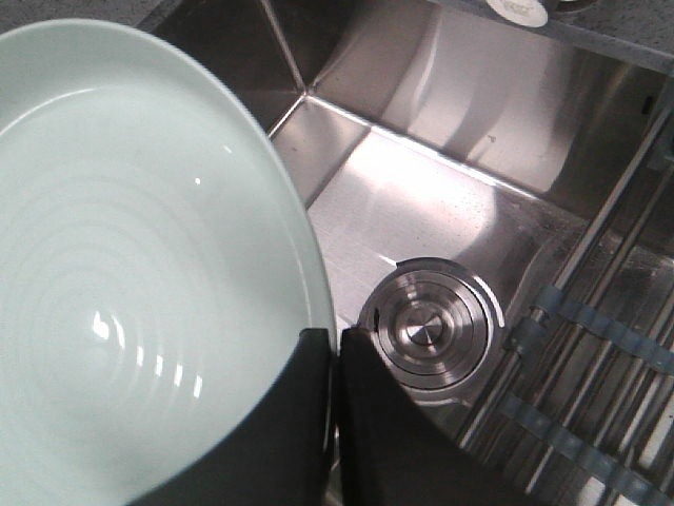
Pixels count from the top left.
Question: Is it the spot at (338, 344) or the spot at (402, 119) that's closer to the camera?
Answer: Going with the spot at (338, 344).

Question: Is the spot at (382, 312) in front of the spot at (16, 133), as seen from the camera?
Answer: nope

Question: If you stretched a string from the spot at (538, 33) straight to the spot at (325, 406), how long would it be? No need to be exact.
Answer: About 345 mm.

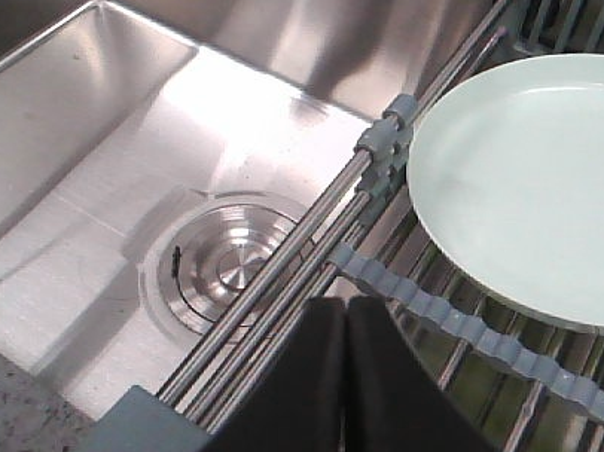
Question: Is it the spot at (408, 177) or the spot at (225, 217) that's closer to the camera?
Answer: Going with the spot at (408, 177).

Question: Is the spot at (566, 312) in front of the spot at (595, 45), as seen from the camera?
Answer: yep

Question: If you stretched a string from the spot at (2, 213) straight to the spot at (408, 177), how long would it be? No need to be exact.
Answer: About 317 mm.

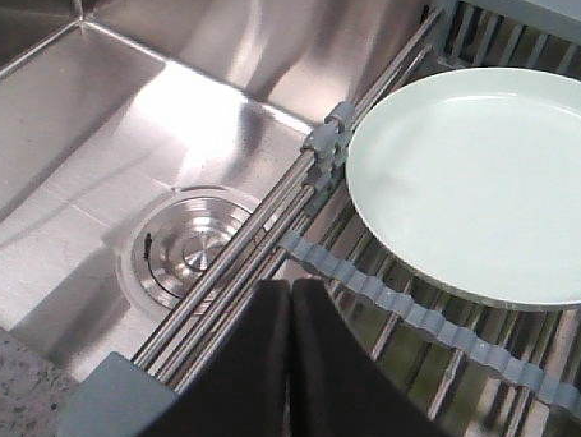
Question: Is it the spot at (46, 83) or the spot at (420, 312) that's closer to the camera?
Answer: Going with the spot at (420, 312).

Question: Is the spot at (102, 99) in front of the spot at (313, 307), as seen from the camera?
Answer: nope

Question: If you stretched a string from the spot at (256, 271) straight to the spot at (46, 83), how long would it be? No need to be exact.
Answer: About 407 mm.

